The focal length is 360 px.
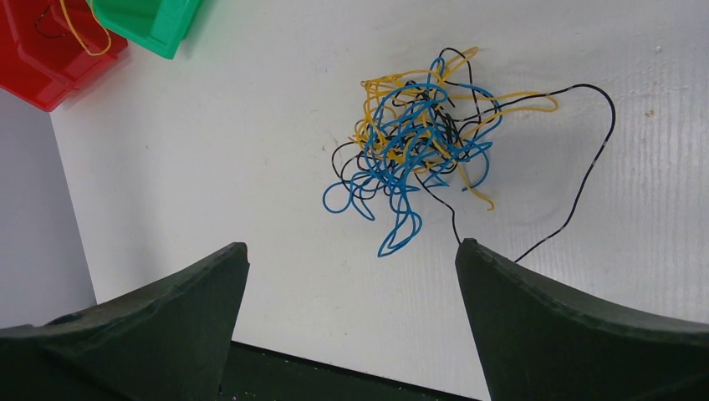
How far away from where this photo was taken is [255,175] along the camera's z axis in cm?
40.1

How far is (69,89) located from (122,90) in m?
0.088

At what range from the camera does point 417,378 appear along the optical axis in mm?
339

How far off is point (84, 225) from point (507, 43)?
0.746 m

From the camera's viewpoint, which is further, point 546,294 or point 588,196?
point 588,196

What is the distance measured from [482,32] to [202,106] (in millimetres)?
319

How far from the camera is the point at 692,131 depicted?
0.207m

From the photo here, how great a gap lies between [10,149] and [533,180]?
0.847m

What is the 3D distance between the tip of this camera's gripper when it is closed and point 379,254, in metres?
0.190

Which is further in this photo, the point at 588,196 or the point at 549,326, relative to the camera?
the point at 588,196

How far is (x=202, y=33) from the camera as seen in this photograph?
40.2cm

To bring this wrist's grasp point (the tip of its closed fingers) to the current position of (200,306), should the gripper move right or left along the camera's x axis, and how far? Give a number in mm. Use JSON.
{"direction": "left", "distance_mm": 43}

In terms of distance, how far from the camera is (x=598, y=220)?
0.239m

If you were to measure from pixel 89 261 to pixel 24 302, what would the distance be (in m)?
0.121

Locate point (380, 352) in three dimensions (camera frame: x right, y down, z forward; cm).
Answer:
(2.5, 14.7, 35.7)

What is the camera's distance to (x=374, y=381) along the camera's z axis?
0.369 metres

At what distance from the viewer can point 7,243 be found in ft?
2.082

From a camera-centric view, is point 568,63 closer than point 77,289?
Yes

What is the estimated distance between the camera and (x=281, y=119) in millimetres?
365

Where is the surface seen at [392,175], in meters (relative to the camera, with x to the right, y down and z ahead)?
(0.026, -0.020, 0.254)

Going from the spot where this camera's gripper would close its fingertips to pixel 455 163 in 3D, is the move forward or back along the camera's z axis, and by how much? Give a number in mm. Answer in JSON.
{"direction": "forward", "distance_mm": 123}

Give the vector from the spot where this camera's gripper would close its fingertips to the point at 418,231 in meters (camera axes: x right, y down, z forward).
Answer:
(0.055, 0.006, 0.160)

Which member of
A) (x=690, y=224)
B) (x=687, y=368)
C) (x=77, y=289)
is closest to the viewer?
(x=687, y=368)

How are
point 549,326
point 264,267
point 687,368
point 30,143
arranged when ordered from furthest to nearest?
1. point 30,143
2. point 264,267
3. point 549,326
4. point 687,368

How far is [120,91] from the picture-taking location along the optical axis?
51.0cm

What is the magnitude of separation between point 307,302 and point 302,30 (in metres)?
0.275

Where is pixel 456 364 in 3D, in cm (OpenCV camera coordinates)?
(8.9, 14.1, 31.5)
